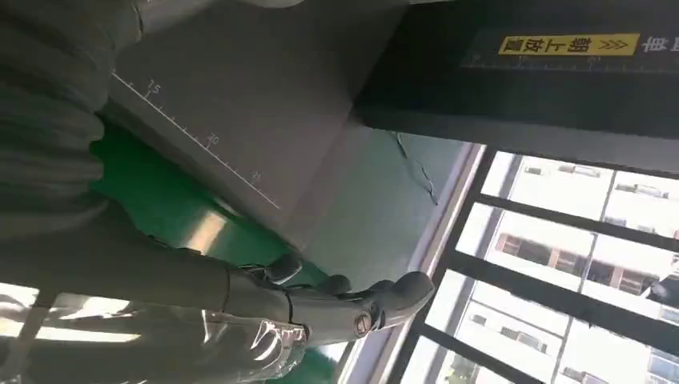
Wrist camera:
From the viewpoint of this shot, is the point at column 125, row 194 under 8.8 cm away?
no
